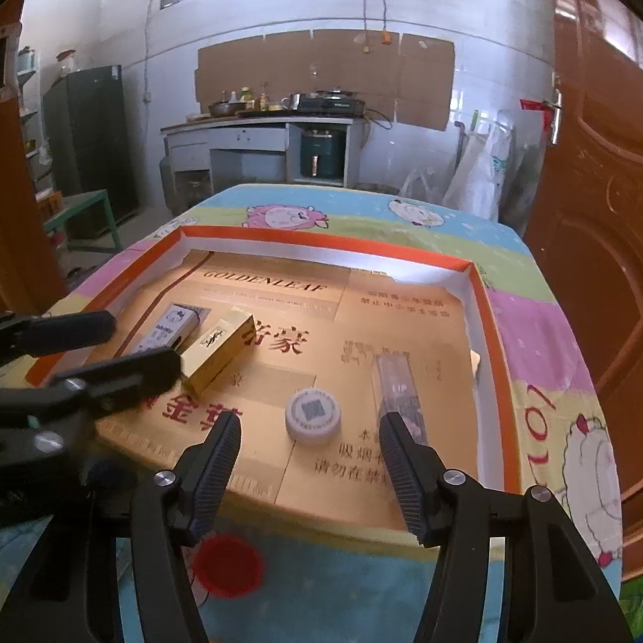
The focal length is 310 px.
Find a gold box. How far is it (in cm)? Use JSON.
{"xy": [217, 354], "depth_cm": 17.9}
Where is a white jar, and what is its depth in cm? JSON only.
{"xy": [313, 413], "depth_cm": 15.4}
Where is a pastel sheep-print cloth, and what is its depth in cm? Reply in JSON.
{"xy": [546, 346], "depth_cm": 21.4}
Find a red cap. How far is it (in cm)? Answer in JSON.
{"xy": [229, 567], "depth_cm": 10.0}
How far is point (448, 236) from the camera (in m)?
0.37
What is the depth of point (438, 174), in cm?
161.4
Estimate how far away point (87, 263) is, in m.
1.45
